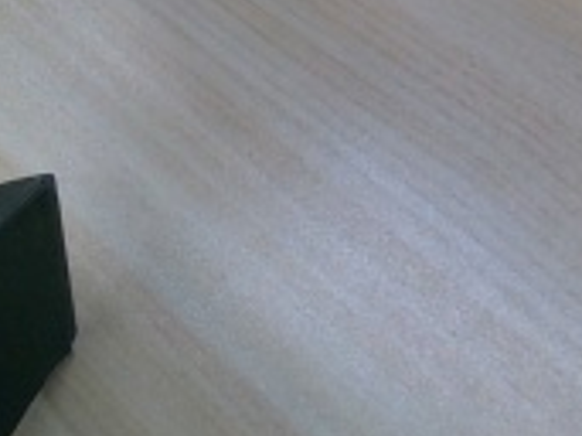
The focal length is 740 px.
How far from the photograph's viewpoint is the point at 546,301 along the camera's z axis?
0.280 ft

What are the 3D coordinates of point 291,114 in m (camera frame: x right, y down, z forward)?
(0.000, -0.014, 0.097)

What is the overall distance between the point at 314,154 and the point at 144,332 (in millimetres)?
30

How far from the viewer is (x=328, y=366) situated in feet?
0.277

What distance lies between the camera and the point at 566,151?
0.302ft

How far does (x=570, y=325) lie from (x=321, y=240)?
0.101 feet

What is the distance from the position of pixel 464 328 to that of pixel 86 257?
0.046 meters

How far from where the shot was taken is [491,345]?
84 millimetres

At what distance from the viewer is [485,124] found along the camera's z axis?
9.5cm

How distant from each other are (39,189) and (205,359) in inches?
1.04

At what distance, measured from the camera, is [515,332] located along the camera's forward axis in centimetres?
8.4

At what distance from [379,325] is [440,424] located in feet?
0.041

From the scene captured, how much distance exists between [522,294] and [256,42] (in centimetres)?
4.9

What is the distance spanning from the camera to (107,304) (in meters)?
0.089

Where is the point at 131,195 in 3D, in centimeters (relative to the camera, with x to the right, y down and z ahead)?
(-2.0, -0.3, 9.5)

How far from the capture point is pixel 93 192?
9.5cm

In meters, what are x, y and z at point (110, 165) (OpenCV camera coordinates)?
(-0.023, -0.007, 0.096)

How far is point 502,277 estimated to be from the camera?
0.285 ft
